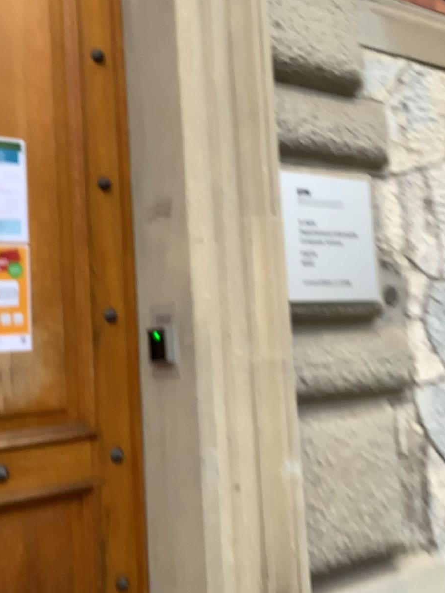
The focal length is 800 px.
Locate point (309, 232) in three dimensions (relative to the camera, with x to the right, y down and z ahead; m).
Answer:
(0.26, -0.20, 2.42)

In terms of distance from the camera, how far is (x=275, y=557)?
2.16 metres

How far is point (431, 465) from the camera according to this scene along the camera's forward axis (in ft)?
9.18

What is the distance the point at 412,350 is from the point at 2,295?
1.41 m

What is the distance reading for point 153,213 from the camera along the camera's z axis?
7.67ft

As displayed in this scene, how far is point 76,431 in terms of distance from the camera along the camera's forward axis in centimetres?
229

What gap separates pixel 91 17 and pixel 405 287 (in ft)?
4.55

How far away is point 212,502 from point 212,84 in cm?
115

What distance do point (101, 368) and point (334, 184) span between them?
3.03 ft

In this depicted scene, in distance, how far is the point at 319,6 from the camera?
2.59 m

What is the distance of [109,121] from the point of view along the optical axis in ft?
7.95

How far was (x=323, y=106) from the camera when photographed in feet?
8.44

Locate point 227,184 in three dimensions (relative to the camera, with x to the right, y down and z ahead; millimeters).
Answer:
(15, -316, 2221)

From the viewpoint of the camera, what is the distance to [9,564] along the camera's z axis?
2.15 m

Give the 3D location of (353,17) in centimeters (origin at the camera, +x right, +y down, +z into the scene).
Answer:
(46, -98, 274)

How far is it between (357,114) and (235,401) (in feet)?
3.64

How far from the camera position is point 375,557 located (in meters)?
2.56

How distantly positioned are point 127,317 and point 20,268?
34 cm
